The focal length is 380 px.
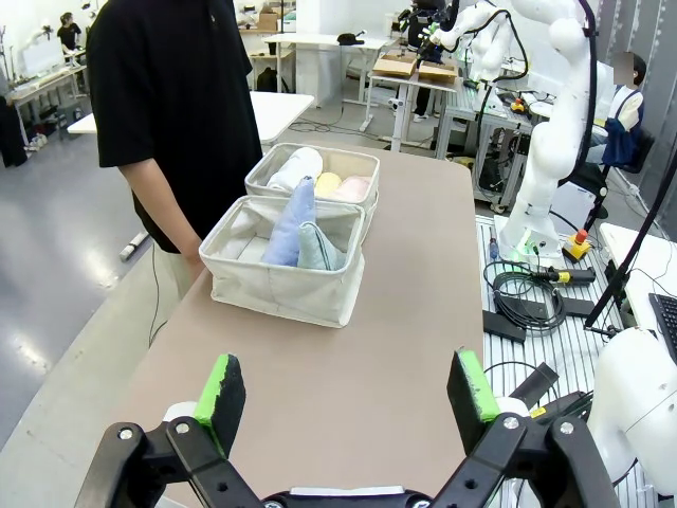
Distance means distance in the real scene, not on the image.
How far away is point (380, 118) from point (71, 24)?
170.62 inches

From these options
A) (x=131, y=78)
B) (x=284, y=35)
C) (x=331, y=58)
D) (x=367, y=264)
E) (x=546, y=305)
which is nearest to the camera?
(x=131, y=78)

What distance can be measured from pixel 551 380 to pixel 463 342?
293mm

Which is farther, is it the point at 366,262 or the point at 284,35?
the point at 284,35

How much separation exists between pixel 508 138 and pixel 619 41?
102.99 inches

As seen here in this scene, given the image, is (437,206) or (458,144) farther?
(458,144)

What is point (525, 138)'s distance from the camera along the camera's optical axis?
7.576 ft

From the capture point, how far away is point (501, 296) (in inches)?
37.89

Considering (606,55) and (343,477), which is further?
(606,55)

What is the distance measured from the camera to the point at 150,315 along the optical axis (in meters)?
1.773

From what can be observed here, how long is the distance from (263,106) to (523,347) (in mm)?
1452

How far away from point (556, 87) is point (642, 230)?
81.28 inches

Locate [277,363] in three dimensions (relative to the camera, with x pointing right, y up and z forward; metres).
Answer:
(-0.102, -0.179, 0.634)

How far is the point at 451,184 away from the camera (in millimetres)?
1132

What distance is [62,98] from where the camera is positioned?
4.042 metres

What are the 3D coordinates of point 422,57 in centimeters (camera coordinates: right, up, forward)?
(56.8, 134.2, 227.9)

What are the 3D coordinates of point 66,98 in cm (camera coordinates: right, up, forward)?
(-381.5, 224.5, 409.2)

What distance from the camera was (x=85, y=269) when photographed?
2014mm

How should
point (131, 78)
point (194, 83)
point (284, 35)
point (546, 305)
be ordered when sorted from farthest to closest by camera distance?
point (284, 35), point (546, 305), point (194, 83), point (131, 78)

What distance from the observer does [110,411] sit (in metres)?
1.352

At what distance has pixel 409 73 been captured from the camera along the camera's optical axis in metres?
2.085

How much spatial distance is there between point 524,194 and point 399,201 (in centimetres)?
38.5

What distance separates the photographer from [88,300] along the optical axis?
1.836m
